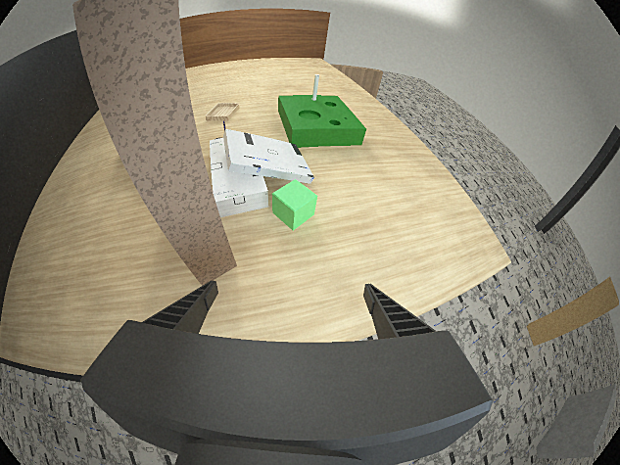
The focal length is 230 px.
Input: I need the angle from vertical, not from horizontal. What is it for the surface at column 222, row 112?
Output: 85°
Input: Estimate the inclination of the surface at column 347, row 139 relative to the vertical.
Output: 0°
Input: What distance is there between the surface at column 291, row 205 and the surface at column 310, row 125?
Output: 179 mm
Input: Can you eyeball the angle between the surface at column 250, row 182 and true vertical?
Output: 90°
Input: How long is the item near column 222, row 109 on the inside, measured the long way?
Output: 63 mm
